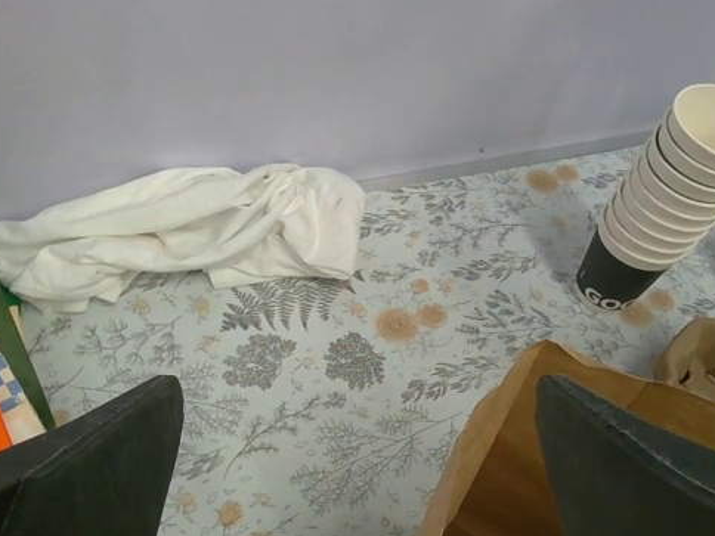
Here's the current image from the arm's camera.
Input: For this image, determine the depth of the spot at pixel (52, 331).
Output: The depth is 59.9 centimeters.
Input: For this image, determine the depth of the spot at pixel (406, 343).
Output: The depth is 62.7 centimeters.
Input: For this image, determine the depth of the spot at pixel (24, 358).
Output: The depth is 55.0 centimeters.
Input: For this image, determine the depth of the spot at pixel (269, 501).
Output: The depth is 52.1 centimeters.
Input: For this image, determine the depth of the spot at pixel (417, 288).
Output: The depth is 67.0 centimeters.
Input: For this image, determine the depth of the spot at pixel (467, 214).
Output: The depth is 74.2 centimeters.
